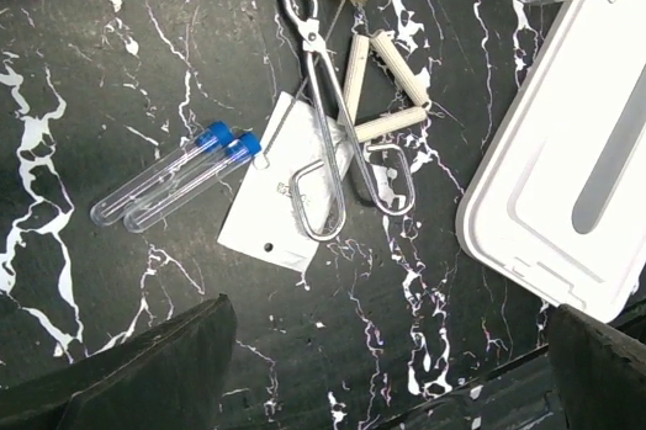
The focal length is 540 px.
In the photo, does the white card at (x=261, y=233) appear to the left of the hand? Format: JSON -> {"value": true}
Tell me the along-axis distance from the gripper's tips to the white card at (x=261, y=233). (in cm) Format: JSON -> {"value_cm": 13.0}
